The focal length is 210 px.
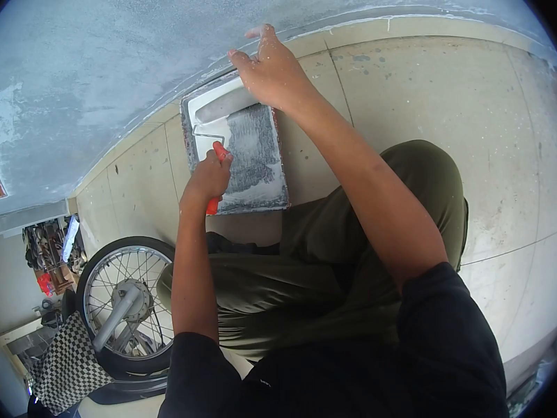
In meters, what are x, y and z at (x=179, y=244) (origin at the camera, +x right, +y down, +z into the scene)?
(-0.165, 0.060, 0.328)

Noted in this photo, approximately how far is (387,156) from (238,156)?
37.5 cm

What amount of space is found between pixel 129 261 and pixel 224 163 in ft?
2.00

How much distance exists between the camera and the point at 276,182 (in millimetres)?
504

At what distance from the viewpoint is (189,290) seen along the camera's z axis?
307 mm

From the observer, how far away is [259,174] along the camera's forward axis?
521 mm

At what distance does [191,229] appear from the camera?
329mm

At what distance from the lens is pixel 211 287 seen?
0.34 m

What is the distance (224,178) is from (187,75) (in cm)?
31.2

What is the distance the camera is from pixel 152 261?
0.70m

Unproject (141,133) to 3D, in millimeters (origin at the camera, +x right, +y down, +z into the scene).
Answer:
(-546, -304, 692)

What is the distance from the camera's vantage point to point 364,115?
17.01 inches

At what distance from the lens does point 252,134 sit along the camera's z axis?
516mm

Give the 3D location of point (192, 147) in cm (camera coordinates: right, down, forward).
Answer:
(-24.6, -17.7, 56.2)

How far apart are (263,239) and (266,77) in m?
0.46

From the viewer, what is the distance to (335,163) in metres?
0.22
